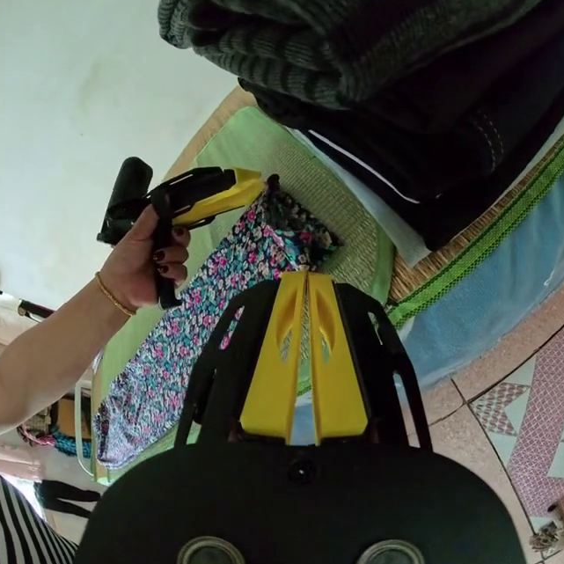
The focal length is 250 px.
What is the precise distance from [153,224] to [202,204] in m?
0.055

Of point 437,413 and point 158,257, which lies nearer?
point 158,257

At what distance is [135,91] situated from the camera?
0.701 metres

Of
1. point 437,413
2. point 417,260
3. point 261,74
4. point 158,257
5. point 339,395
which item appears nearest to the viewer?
point 339,395

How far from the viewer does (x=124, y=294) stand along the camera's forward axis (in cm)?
24.9

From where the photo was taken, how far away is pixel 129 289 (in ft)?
0.817

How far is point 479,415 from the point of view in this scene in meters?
0.503

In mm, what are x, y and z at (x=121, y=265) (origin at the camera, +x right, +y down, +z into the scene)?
(-171, -18, 238)

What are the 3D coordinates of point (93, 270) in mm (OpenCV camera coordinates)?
(-1068, -64, 1199)

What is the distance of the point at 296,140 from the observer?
0.376 m

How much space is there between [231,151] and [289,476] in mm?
632

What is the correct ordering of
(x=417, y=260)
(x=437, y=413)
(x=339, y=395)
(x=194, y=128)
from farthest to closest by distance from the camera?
1. (x=194, y=128)
2. (x=437, y=413)
3. (x=417, y=260)
4. (x=339, y=395)

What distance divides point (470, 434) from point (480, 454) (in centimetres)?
7.7

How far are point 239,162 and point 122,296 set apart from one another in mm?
377

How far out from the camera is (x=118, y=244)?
0.238 meters

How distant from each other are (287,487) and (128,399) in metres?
0.737

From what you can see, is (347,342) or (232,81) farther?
(232,81)

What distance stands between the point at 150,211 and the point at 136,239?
0.032m

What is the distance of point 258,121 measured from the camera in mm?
514

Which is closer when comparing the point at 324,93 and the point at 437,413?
the point at 324,93

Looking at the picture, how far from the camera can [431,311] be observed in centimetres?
18.0

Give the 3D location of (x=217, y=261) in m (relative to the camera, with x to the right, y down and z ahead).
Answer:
(-0.105, -0.033, 0.399)

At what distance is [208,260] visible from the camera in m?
0.421
